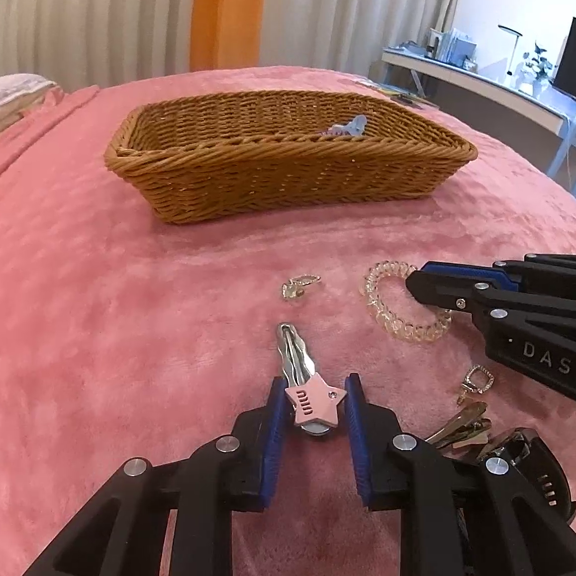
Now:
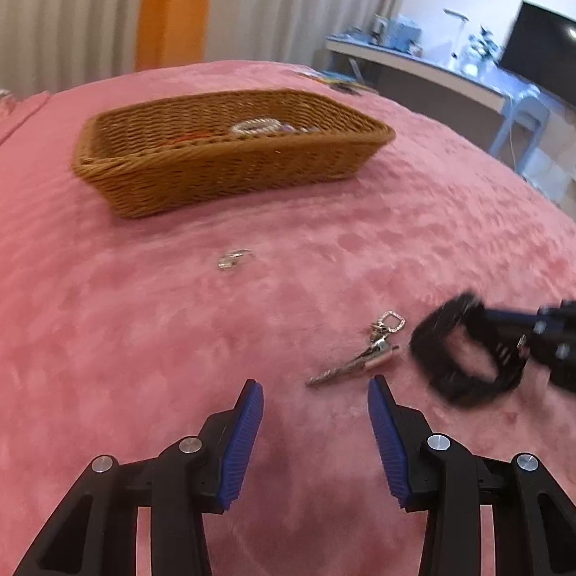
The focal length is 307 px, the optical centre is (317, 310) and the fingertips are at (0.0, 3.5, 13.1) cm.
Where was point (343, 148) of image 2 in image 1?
[423, 162]
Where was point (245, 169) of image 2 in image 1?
[314, 178]
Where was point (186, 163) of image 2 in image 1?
[244, 164]
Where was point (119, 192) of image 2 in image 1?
[162, 192]
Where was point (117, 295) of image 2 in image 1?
[151, 320]
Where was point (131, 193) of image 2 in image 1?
[177, 194]
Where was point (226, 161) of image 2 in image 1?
[292, 166]
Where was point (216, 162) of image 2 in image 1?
[280, 166]
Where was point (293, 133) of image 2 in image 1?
[371, 139]
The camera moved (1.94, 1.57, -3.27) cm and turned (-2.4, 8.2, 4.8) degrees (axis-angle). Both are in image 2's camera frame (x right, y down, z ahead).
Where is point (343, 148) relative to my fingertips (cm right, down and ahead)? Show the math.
Same point in image 1: (423, 162)
Lens distortion: too large to triangulate
Depth by eye: about 24.1 cm
Right of the camera: about 2.2 cm
Down from the camera: about -14.2 cm
From the fingertips = (right, down, depth) - fingertips = (2.2, -14.2, 24.1) - (0.0, 3.5, 13.1) = (2.2, -17.7, 11.0) cm
Would closing now pinch that exact spot? no
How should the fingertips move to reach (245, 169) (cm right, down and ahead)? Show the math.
Same point in image 1: (314, 178)
Lens distortion: too large to triangulate
Depth by eye: about 21.9 cm
Right of the camera: about -5.7 cm
Down from the camera: about -11.1 cm
From the fingertips = (right, down, depth) - fingertips = (-5.7, -11.1, 21.9) - (0.0, 3.5, 13.1) = (-5.7, -14.6, 8.8) cm
Would closing now pinch that exact spot? no
